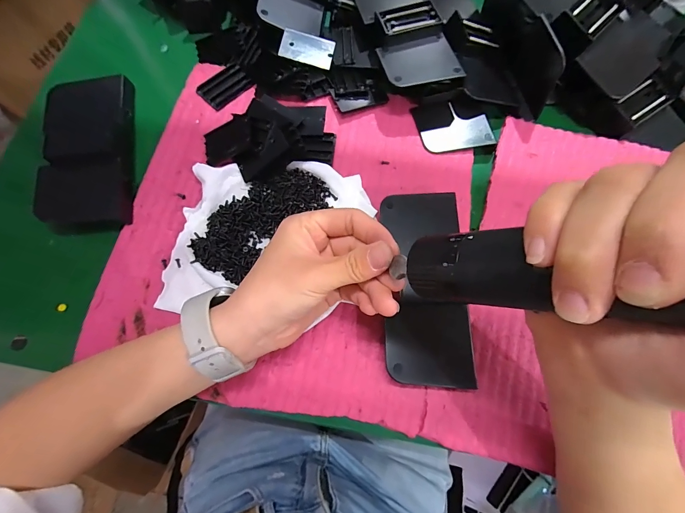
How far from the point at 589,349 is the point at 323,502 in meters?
0.334

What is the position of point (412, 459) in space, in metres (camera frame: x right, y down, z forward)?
(0.091, 0.266, 0.415)

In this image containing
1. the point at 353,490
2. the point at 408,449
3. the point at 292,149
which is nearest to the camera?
the point at 292,149

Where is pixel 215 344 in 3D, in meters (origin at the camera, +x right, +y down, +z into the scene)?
(-0.079, 0.055, 0.200)

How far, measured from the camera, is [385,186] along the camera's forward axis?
312 mm

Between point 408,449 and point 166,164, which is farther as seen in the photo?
point 408,449

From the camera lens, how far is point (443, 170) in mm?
320

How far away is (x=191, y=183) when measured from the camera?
1.016 feet

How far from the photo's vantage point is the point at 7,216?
296mm

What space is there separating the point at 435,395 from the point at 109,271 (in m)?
0.296

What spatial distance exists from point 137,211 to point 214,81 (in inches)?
6.21

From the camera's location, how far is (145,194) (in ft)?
0.990

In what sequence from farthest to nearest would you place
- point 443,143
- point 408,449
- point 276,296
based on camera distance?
point 408,449 > point 443,143 > point 276,296

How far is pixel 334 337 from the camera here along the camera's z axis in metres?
0.269

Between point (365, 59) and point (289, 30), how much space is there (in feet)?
0.281

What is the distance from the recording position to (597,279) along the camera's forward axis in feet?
0.311

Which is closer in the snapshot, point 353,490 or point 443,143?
point 443,143

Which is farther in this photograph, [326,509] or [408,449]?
[408,449]

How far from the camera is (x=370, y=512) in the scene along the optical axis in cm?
35.5

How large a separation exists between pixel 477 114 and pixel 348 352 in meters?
0.271

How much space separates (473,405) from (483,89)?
0.993 feet

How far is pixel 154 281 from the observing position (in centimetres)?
28.0

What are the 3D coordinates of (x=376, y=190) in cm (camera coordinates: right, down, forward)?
(3.2, -6.4, 31.0)
